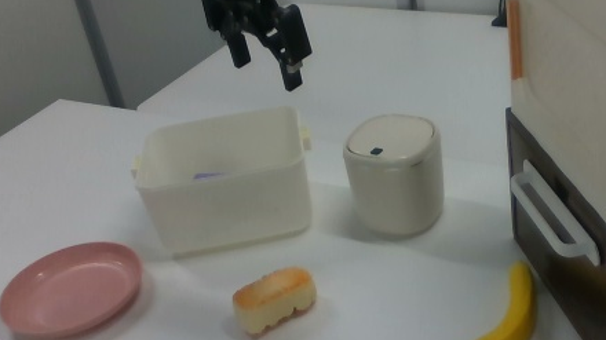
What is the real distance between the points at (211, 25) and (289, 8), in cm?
14.4
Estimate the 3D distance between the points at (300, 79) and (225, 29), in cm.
10.5
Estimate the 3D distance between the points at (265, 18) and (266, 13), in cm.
0.7
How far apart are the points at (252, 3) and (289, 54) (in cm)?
6.6
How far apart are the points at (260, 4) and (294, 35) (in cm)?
4.7
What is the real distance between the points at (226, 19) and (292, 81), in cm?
10.1
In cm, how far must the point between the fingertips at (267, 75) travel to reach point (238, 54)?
4.6
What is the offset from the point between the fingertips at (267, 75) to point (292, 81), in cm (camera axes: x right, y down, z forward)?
3.4, 1.4, -4.2
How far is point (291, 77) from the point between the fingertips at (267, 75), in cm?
5.7
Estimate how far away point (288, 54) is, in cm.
89.5
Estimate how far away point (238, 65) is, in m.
0.994
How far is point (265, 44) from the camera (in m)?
0.908
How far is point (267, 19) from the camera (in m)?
0.891
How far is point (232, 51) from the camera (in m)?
0.979
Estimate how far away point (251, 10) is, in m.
0.898
